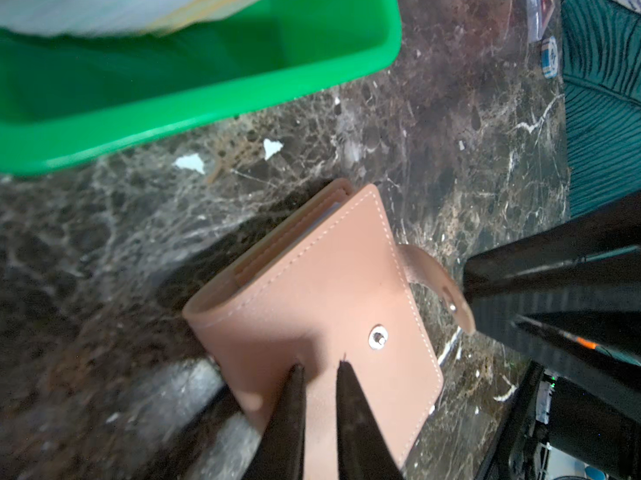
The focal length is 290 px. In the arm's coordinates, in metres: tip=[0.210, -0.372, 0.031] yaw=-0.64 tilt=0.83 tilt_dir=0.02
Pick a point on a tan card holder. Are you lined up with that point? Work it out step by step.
Tan card holder: at (310, 302)
Going straight down, the gripper lands at: (310, 377)
Gap right in the image ~ -0.001 m
Gap up in the image ~ 0.023 m
Image right, in the arm's axes = (cos(yaw), sin(yaw)) = (cos(-0.64), sin(-0.64)) = (0.802, -0.597)
Image up, in the arm's axes = (-sin(yaw), cos(yaw)) = (0.597, 0.802)
Move = gap right * image right + gap up * image up = -0.001 * (0.802, -0.597) + 0.023 * (0.597, 0.802) = (0.013, 0.019) m
Target = tip + move = (0.210, -0.372) + (0.013, 0.019) = (0.223, -0.353) m
Distance to move = sqrt(0.013**2 + 0.019**2) = 0.023 m
Lined up (within 0.02 m)? 0.023 >= 0.02, so no
